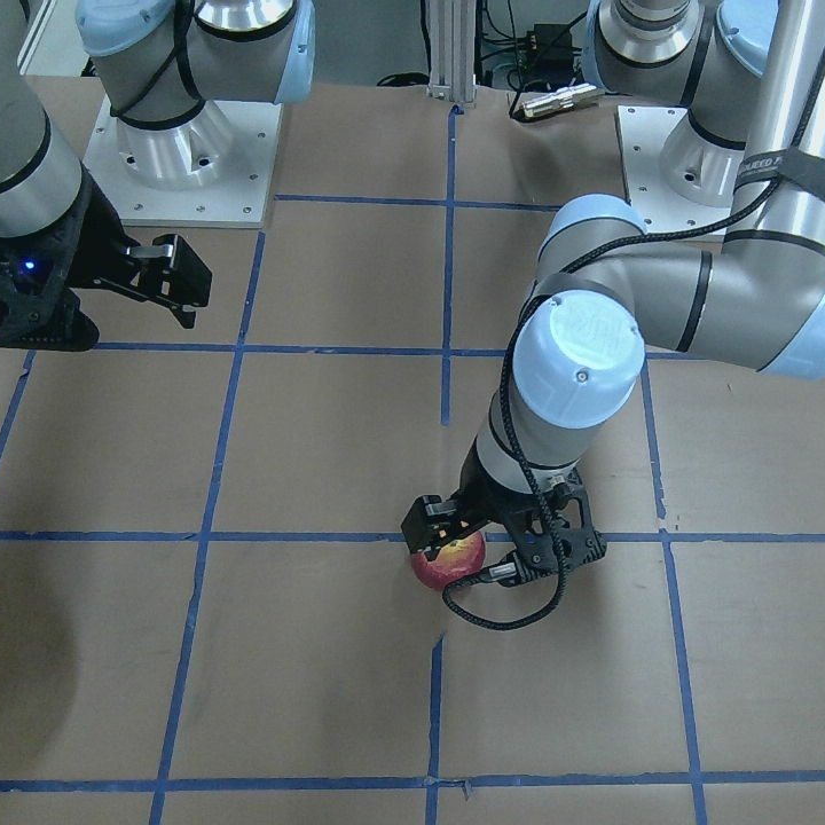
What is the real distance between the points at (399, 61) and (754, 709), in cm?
205.3
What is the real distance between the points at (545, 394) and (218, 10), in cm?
66.8
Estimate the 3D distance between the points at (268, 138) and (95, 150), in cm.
23.2
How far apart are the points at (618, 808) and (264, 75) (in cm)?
87.0
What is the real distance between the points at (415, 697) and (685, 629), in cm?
28.0
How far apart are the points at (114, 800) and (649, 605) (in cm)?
53.2
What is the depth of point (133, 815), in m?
0.709
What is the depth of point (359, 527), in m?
0.857
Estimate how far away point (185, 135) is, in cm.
101.7
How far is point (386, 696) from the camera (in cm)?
77.0
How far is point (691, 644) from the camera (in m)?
0.806
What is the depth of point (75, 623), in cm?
79.2
